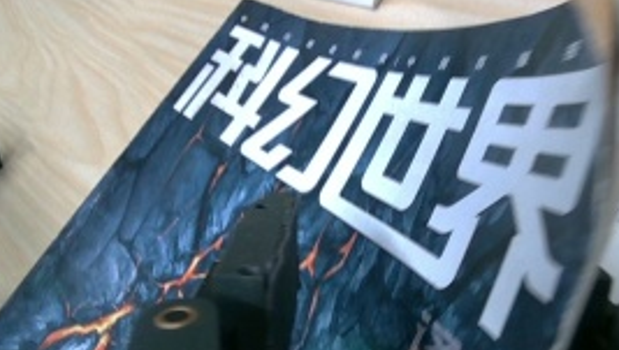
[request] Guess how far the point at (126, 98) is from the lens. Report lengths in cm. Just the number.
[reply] 22.8
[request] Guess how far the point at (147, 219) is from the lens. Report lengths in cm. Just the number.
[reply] 17.7
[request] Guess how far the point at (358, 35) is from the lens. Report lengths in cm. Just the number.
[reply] 17.4
